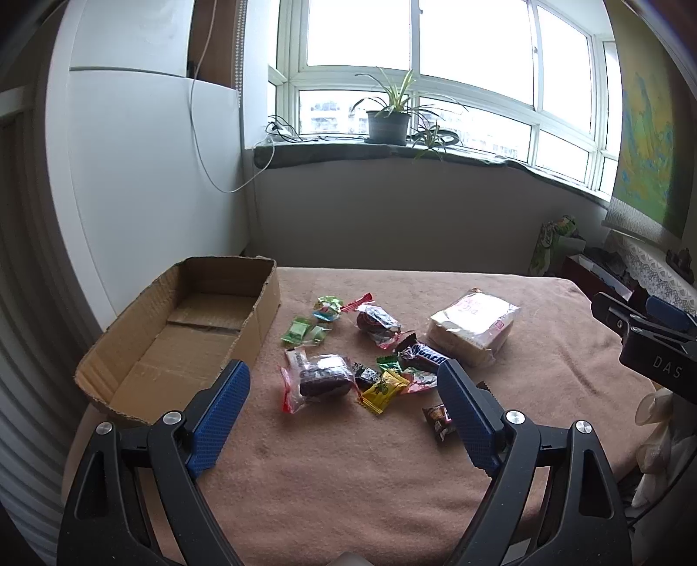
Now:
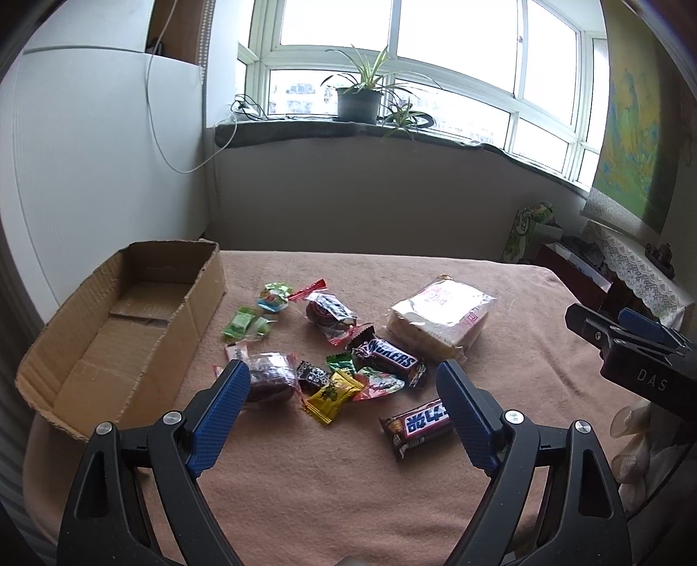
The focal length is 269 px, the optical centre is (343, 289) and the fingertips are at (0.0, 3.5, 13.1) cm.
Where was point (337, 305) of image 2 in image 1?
[384, 315]
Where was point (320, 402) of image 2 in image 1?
[373, 396]
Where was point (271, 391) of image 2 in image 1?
[332, 386]
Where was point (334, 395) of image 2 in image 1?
[385, 390]
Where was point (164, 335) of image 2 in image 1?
[236, 341]
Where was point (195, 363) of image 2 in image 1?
[258, 366]
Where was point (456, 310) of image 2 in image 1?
[486, 318]
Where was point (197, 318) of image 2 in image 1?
[261, 326]
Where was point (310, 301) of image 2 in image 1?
[360, 312]
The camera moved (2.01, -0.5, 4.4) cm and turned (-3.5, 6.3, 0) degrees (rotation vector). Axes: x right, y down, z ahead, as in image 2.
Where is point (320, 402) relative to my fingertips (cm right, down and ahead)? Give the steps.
Match in image 1: (373, 396)
Lens distortion: small
Corrected for the turn = (373, 396) rotated by (3.5, -6.3, 0) degrees = (343, 377)
Disparity in y = 377 - 402 = -25 px
Pixels from centre = 377 - 289 = 88 px
Depth = (focal length * move down - pixels from centre * move ahead) / disparity = (269 * (-0.5) - 88 * 4.4) / (-25) = (-134.5 - 387.2) / (-25) = -521.7 / (-25) = 20.9 cm
Right of the camera: about -1.9 cm
Down from the camera: about 9.4 cm
Offset = (right, down, depth) - fingertips = (-1.9, 9.4, 20.9) - (0.0, 3.5, 13.1) = (-1.9, 5.9, 7.8) cm
Would closing now pinch that exact spot? no
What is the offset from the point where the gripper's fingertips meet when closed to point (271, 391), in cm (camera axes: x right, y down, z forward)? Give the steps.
Match in image 1: (332, 386)
Lens distortion: too large to triangulate
Estimated depth: about 18.9 cm
Right of the camera: about -5.5 cm
Down from the camera: about 7.8 cm
Offset = (right, down, depth) - fingertips = (-5.5, 7.8, 18.9) - (0.0, 3.5, 13.1) = (-5.5, 4.3, 5.8) cm
Would closing now pinch that exact spot? no
